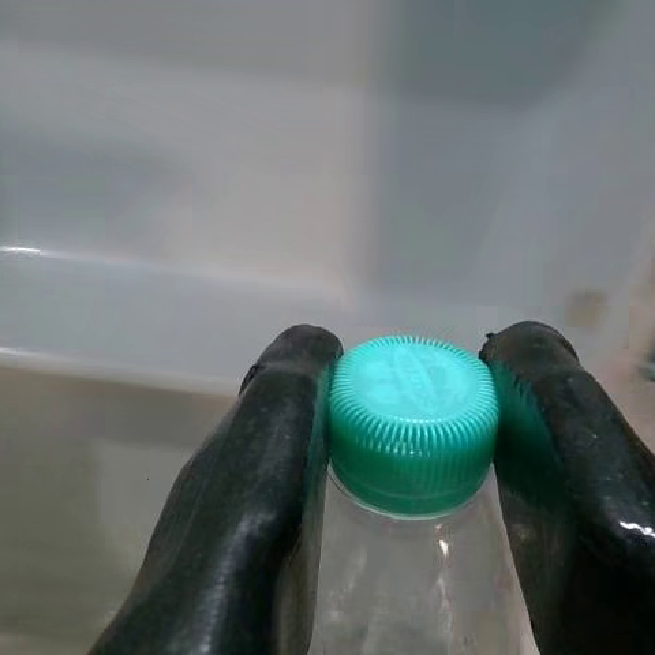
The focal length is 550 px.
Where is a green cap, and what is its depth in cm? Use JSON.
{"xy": [414, 403], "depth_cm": 8.4}
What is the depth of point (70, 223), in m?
0.233
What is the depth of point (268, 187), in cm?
22.0
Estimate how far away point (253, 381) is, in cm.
7.6
